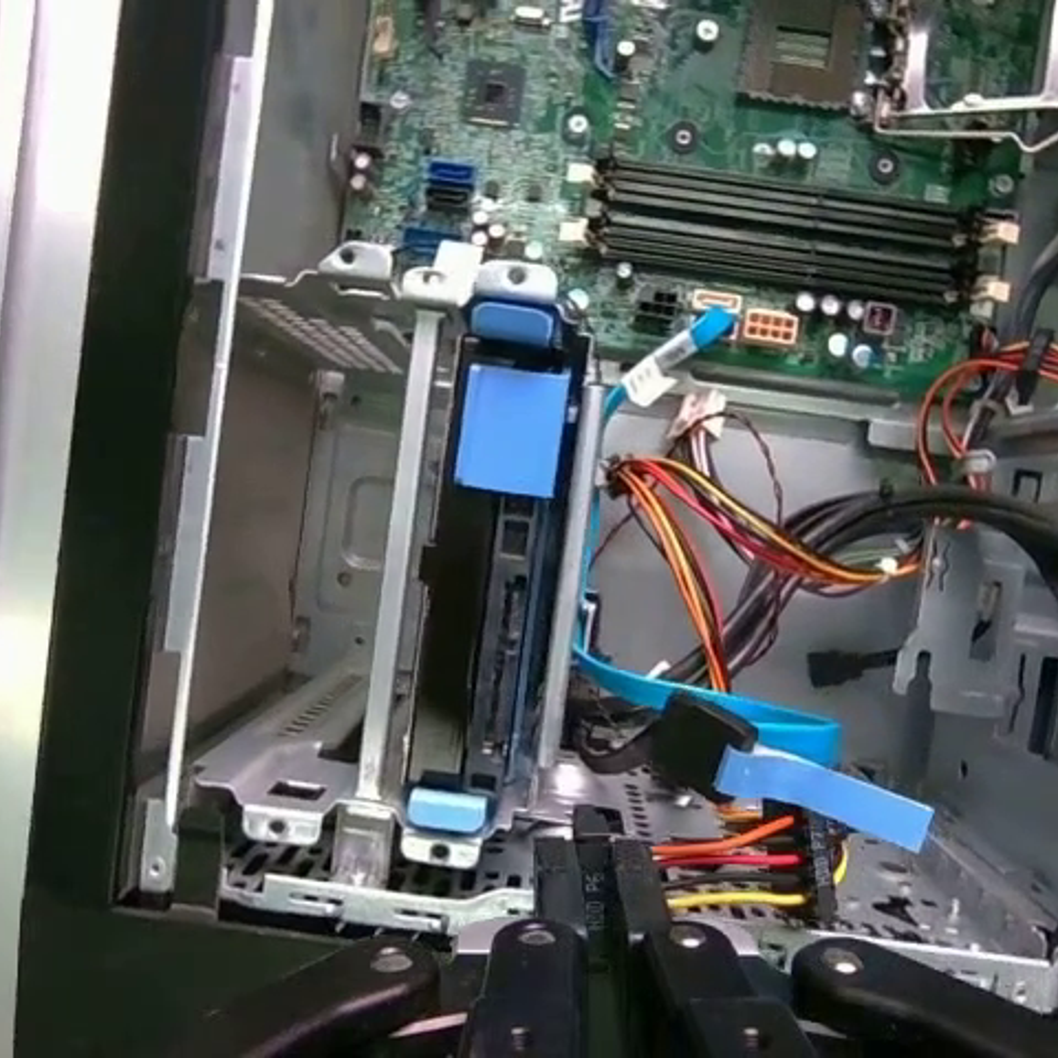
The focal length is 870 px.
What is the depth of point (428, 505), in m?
0.20
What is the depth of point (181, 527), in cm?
17.8
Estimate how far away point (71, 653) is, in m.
0.17
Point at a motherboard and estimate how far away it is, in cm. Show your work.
Position in the image: (682, 153)
Edges: (347, 197), (1012, 197)
Size in pixels = 1012 - 347 = 665 px
Actual size ≈ 24.8 cm
Depth = focal length · actual size / size in pixels = 870 · 24.8 / 665 = 32.4 cm
